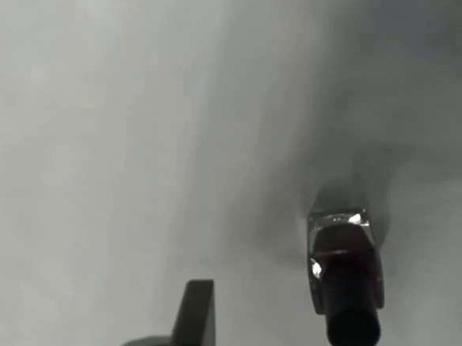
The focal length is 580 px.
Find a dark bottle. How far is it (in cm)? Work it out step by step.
Location: (341, 241)
Edges: (308, 275), (382, 270)
Size in pixels = √((382 - 308)² + (275 - 270)²) = 74 px
Actual size ≈ 2.7 cm
Depth = focal length · actual size / size in pixels = 580 · 2.7 / 74 = 21.2 cm
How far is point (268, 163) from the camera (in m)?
0.248
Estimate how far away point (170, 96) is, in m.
0.241
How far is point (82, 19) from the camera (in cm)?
23.3
